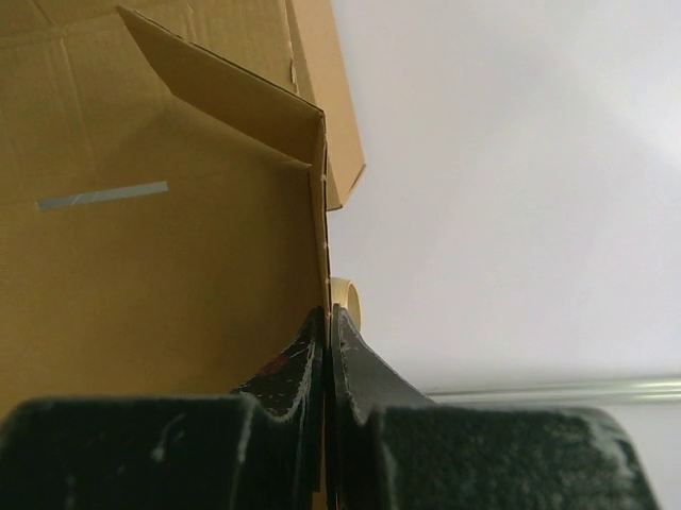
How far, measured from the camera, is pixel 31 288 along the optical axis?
0.581 ft

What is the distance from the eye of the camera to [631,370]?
725 millimetres

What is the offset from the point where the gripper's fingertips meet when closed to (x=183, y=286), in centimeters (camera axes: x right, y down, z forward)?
(-6.1, -0.9, 2.2)

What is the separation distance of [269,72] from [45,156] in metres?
0.104

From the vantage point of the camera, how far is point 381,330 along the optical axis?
76.6cm

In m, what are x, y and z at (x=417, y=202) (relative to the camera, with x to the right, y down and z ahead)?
(0.118, -0.086, 0.638)

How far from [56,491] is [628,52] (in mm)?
660

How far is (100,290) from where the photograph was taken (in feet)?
0.567

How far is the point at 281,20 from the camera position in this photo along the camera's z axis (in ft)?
0.507

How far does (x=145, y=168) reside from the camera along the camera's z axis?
0.171m

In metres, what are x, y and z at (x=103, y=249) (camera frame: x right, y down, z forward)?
(-0.099, -0.004, 0.173)

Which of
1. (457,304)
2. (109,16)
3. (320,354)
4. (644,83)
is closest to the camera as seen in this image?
(320,354)

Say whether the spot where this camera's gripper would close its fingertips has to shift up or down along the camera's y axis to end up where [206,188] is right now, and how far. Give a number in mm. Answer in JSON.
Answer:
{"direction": "up", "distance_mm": 49}

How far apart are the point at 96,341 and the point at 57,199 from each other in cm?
6.3

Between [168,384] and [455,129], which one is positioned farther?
[455,129]

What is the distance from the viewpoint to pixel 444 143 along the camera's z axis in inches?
23.20

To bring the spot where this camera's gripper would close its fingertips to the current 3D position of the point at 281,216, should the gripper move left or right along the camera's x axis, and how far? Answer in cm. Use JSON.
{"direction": "left", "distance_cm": 2.0}

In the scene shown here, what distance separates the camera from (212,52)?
15.3 cm

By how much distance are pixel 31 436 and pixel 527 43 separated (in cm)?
61.6

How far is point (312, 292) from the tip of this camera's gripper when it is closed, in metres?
0.020

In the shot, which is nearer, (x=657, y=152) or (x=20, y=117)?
(x=20, y=117)

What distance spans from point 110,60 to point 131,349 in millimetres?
118

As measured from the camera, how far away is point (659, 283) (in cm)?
63.9

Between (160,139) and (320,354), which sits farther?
(160,139)

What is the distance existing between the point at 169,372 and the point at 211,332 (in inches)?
0.95

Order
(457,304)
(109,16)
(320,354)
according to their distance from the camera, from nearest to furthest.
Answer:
(320,354) → (109,16) → (457,304)

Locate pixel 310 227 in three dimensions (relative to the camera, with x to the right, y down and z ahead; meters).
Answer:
(-0.012, -0.012, 0.167)
